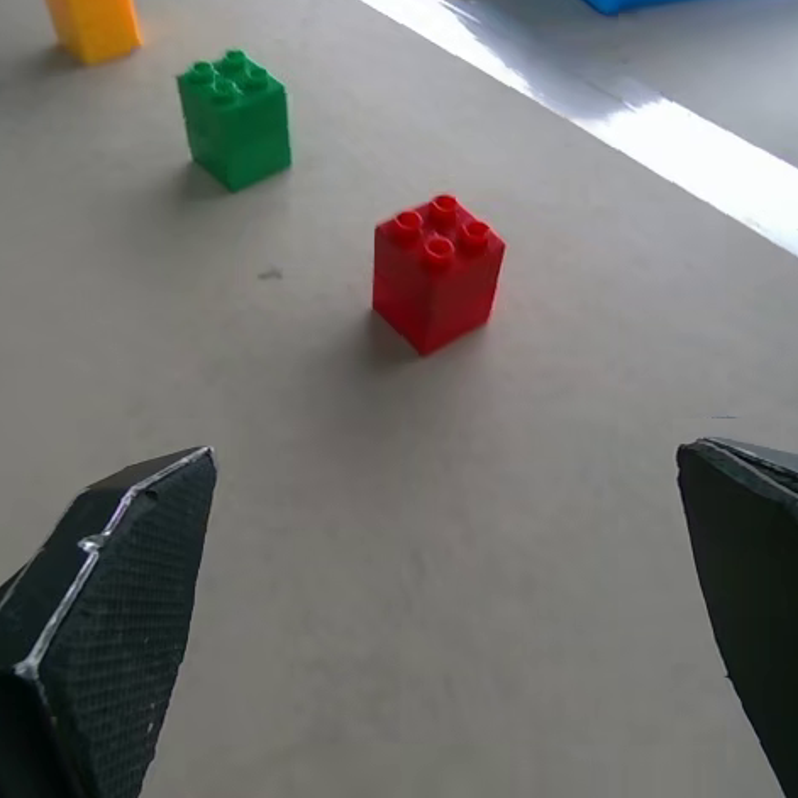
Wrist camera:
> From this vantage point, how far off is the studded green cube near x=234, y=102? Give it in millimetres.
Around 244 millimetres.
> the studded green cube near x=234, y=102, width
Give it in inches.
Maybe 1.6 inches.
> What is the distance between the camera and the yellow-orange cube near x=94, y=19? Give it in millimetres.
Around 300 millimetres.
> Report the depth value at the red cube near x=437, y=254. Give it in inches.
Maybe 8.0 inches.
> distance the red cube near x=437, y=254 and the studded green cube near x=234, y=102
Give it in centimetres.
Close to 10.5 centimetres.
